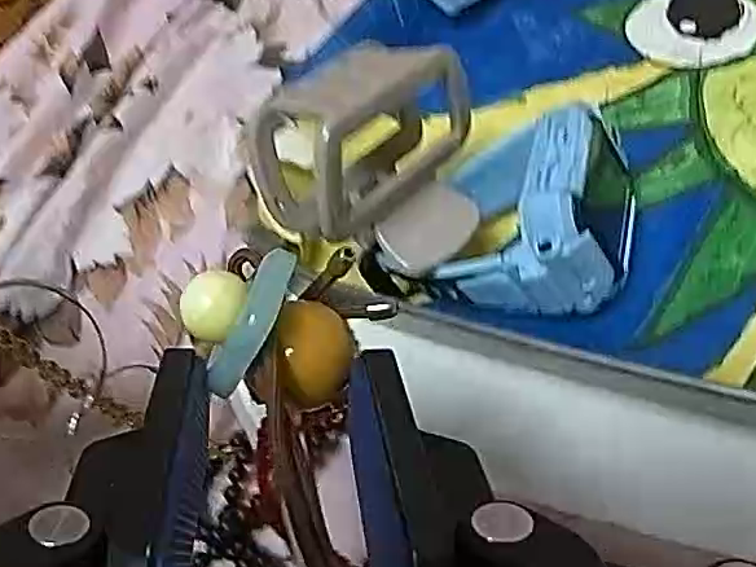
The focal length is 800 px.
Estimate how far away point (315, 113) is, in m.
0.196
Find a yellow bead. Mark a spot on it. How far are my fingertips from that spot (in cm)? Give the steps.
Where the fingertips would meet: at (281, 391), depth ≈ 12.9 cm
Yellow bead: at (313, 341), depth ≈ 12.5 cm
Forward = object depth - fingertip depth = 12.5 - 12.9 = -0.4 cm
Right of the fingertips ≈ 0.5 cm
Down from the fingertips ≈ -0.9 cm
Total distance = sqrt(forward^2 + right^2 + down^2) = sqrt((-0.4)^2 + 0.5^2 + (-0.9)^2) = 1.1 cm
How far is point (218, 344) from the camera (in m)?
0.121
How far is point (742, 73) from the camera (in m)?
0.222
